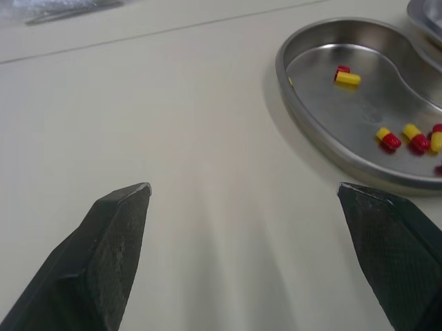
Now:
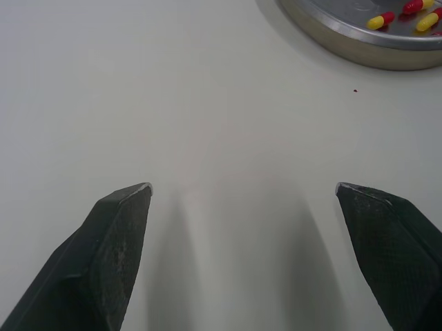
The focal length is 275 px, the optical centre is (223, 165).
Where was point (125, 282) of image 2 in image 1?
on the gripper
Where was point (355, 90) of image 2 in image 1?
hidden
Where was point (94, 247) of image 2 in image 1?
on the gripper
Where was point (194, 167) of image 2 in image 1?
[218, 318]
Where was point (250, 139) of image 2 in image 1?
[273, 284]
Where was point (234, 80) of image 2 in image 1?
[254, 211]
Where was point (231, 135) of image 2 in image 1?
[254, 278]
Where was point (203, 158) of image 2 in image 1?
[227, 306]
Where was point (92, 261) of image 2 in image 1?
on the gripper
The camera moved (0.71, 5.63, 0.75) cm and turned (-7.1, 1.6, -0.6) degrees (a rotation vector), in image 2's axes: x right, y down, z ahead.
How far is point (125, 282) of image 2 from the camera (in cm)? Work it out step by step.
In image 1: it moves with the camera, so can't triangulate
Depth ≈ 7.3 cm
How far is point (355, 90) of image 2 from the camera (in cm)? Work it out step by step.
In image 1: hidden, so can't triangulate
Depth ≈ 15.1 cm
